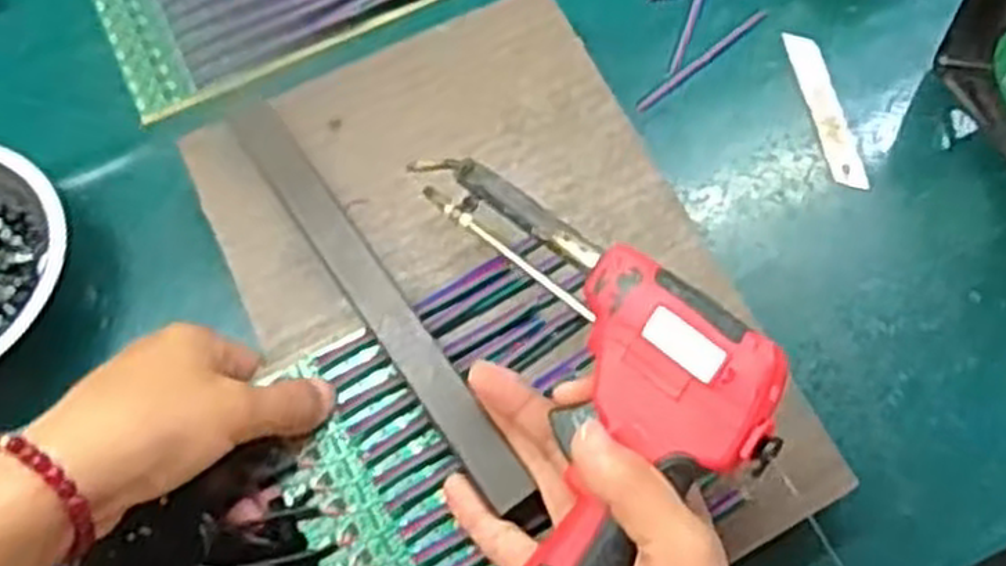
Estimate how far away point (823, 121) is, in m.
0.545
